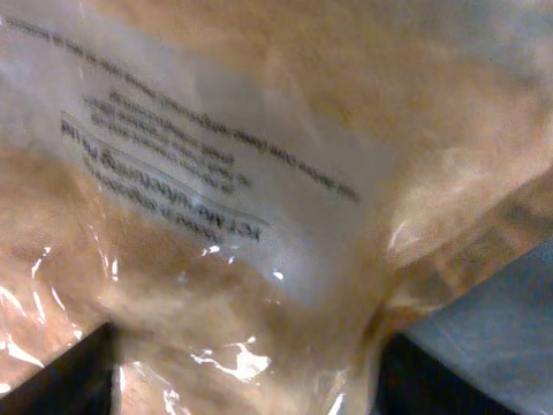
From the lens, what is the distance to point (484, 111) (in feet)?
0.222

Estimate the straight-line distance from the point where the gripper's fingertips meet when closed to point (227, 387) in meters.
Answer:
0.012

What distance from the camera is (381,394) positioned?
8.2 cm

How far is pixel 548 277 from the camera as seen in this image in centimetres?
8.6

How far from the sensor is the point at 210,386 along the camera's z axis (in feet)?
0.298

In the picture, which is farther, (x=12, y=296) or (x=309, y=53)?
(x=12, y=296)

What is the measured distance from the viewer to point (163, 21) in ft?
0.195

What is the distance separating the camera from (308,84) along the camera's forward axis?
2.45 inches

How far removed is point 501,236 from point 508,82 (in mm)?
32

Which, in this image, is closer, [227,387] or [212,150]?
[212,150]

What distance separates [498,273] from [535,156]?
0.092ft

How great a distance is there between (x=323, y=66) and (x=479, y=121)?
30mm

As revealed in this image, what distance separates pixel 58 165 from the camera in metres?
0.073

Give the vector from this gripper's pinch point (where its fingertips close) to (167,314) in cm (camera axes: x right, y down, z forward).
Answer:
(-1.5, -1.1, -1.5)

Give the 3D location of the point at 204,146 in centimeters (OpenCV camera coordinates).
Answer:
(-1.3, -1.1, 6.5)

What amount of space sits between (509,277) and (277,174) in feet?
0.195

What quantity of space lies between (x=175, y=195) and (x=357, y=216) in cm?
3.5

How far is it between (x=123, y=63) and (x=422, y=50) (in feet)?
0.167

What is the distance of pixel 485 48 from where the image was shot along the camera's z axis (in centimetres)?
6.7

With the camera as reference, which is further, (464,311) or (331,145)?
(464,311)

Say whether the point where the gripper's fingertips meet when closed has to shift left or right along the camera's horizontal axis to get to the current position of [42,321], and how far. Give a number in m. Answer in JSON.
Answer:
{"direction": "left", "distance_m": 0.048}

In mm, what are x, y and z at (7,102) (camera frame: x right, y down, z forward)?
(-53, -21, 69)

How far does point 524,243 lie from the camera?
0.083 meters

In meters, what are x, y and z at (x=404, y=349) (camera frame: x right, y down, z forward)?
(0.025, 0.028, 0.077)
